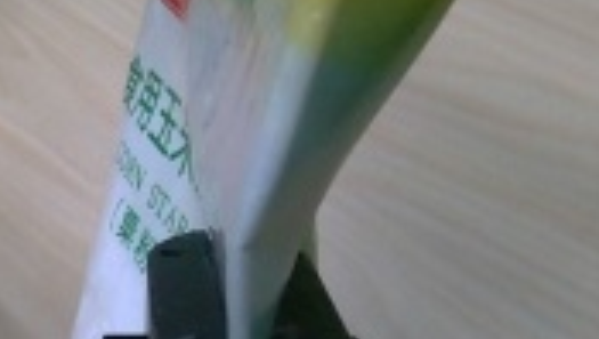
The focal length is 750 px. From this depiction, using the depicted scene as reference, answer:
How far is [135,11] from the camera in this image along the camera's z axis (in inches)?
13.86

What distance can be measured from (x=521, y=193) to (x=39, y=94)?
0.20m

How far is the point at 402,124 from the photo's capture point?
30.5cm

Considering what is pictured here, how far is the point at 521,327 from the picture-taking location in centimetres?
25.4

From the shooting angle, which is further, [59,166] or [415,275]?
[59,166]

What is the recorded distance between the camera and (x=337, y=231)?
0.28m

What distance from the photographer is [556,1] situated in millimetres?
342

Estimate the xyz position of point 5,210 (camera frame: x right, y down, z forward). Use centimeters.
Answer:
(-11.8, 1.6, 28.5)

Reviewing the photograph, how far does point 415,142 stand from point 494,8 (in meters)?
0.08

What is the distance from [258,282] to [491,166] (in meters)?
0.22

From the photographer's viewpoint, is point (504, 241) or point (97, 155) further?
point (97, 155)

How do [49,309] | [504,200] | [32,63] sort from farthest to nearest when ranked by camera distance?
[32,63], [504,200], [49,309]

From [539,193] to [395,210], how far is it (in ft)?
0.16

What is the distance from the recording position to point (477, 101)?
312 mm

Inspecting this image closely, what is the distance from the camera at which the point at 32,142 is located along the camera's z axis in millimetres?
306

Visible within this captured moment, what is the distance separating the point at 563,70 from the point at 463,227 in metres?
0.09

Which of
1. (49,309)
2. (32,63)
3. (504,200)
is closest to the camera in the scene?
(49,309)

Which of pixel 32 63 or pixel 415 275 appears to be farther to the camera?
pixel 32 63

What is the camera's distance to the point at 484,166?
0.29 metres

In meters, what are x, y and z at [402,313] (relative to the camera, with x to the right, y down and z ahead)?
(0.033, 0.048, 0.257)

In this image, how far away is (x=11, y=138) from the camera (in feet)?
1.01

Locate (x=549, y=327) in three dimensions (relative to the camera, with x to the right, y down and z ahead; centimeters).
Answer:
(7.8, 5.1, 25.4)

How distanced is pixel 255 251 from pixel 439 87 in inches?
9.58
